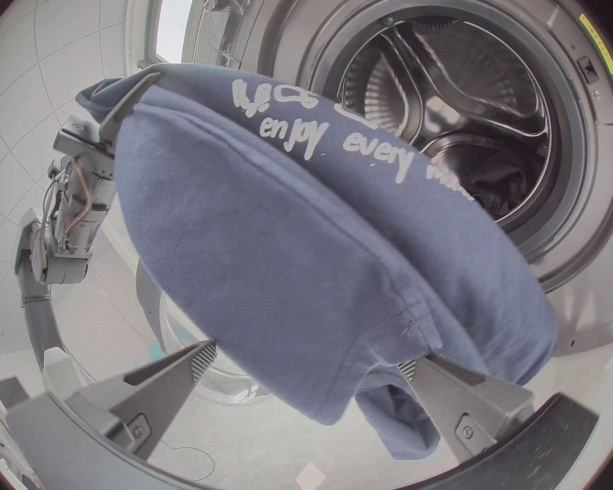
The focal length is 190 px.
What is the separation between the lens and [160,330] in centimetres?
29.2

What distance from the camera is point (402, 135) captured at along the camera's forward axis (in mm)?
385

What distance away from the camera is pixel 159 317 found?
288 millimetres

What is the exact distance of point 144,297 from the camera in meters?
0.287

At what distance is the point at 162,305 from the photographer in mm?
285

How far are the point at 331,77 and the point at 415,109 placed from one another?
0.951 ft

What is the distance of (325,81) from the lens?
0.159 m

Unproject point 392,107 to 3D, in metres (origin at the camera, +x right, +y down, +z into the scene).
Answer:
(0.201, -0.321, 0.354)

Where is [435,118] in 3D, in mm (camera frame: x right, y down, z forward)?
(281, -273, 309)

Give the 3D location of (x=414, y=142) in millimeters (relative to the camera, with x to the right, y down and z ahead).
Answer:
(259, -244, 377)

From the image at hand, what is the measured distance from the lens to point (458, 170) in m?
0.343

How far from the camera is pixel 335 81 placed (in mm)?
170

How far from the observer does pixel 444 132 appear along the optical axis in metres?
0.317
